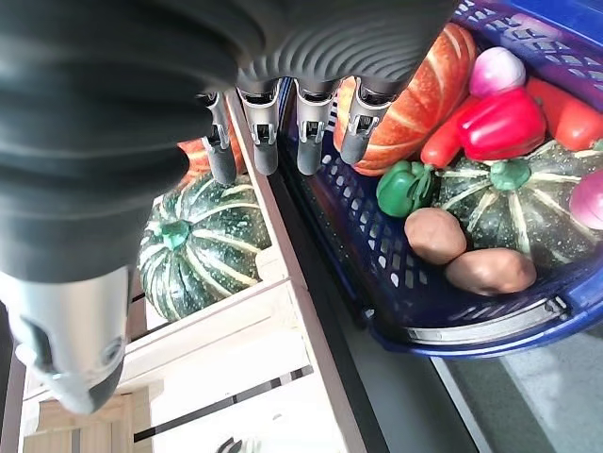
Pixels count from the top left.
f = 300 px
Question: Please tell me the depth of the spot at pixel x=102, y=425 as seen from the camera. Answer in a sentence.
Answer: The distance between the lens and the spot at pixel x=102, y=425 is 42.4 cm.

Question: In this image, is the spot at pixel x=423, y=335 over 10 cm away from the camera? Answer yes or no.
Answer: yes

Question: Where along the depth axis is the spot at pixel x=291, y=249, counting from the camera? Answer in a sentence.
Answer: Seen from the camera, the spot at pixel x=291, y=249 lies at a depth of 34.5 cm.

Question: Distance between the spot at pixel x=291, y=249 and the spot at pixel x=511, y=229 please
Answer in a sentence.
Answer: The segment joining the spot at pixel x=291, y=249 and the spot at pixel x=511, y=229 has a length of 30.6 cm.

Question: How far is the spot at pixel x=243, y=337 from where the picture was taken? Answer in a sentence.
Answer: The camera is separated from the spot at pixel x=243, y=337 by 46.9 cm.

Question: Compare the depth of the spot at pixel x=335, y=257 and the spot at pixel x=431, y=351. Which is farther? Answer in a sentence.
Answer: Depth comparison of the spot at pixel x=335, y=257 and the spot at pixel x=431, y=351: the farther is the spot at pixel x=335, y=257.

